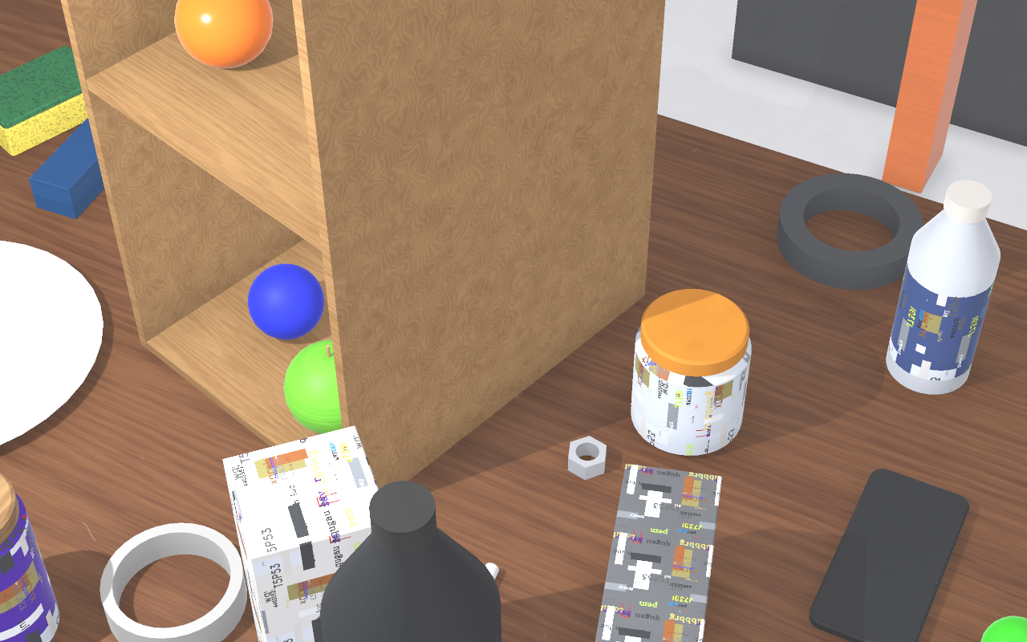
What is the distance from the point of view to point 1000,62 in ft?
9.18

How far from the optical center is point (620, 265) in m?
1.25

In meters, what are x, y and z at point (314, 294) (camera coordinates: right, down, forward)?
(-0.147, -0.020, 1.229)

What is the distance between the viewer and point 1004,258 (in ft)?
4.36

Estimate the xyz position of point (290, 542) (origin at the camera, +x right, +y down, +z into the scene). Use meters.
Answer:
(-0.118, 0.117, 0.883)

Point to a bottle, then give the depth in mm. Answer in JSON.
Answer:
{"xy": [945, 294], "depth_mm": 1154}

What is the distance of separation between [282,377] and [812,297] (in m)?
0.41

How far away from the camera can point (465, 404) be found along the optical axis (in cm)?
117.6

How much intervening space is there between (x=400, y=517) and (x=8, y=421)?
54.1cm

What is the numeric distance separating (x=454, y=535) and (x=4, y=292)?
42.6 centimetres

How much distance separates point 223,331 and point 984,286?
557 millimetres

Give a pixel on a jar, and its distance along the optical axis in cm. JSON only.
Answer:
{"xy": [691, 371], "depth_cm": 112.1}

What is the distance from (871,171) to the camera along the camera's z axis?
2839 millimetres

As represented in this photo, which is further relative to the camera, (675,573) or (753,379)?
(753,379)

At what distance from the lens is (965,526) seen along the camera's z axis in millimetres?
1137

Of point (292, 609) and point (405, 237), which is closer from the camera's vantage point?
point (292, 609)

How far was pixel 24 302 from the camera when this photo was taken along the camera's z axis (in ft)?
4.23

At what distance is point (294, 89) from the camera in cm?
107.5
